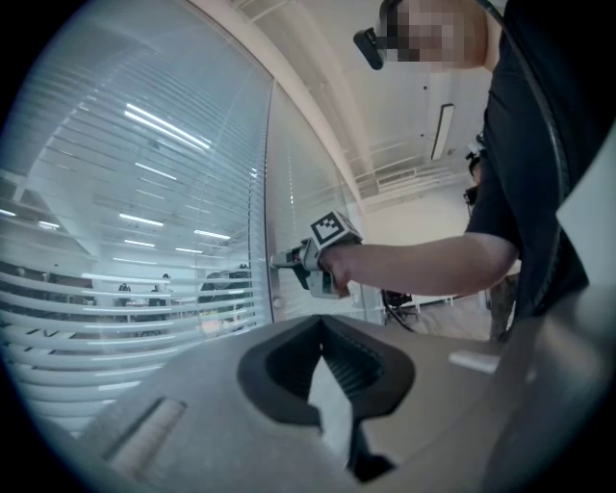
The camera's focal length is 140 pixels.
1. How far is point 301,291 from me, looking through this camera? Use cm.
43.6
2. What is the distance between the camera and point 226,236? Use cm.
28.0
3. Along the viewing direction, how far away is point 235,324? Use cm.
24.8
